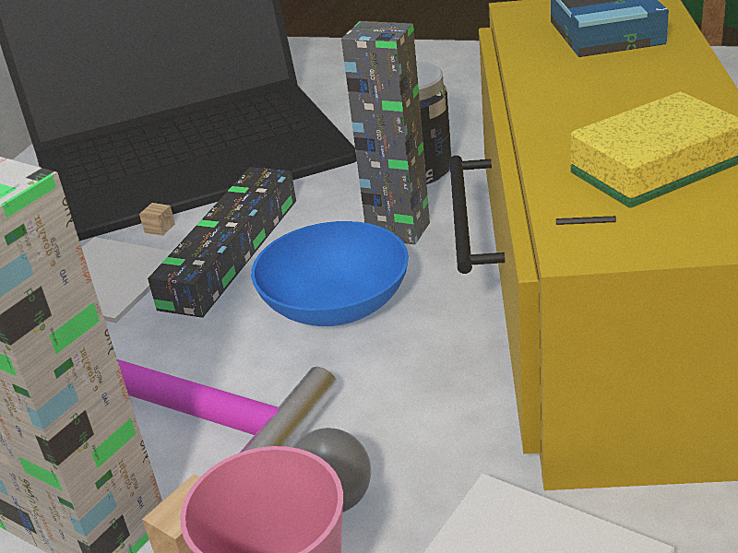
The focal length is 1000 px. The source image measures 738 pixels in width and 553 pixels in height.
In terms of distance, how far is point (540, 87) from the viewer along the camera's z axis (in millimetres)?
781

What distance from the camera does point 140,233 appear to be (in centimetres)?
100.3

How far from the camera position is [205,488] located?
581 mm

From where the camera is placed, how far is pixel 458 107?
3.818ft

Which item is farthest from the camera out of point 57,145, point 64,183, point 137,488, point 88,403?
point 57,145

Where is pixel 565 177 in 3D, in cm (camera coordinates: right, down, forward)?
(12.9, -6.5, 66.2)

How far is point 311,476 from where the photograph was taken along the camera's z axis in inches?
23.26

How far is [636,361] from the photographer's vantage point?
1.981 ft

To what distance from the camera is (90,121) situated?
3.835 feet

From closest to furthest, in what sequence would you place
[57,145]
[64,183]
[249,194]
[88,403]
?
[88,403] → [249,194] → [64,183] → [57,145]

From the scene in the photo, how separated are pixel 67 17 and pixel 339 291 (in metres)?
0.502

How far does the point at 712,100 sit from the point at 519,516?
33.6 cm

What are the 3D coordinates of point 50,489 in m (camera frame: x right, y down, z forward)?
(-0.193, 0.129, 0.607)

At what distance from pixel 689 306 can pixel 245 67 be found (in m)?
0.764

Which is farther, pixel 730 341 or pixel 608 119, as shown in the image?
pixel 608 119

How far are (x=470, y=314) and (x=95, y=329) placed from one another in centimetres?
35.2

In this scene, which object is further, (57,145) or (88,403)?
(57,145)

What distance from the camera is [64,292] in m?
0.554

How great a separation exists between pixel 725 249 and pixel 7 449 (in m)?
0.442

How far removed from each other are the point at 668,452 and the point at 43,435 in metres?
0.385

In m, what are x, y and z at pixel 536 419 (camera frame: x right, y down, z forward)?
(0.110, 0.094, 0.659)

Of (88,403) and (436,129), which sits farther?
(436,129)

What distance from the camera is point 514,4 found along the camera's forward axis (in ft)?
3.062
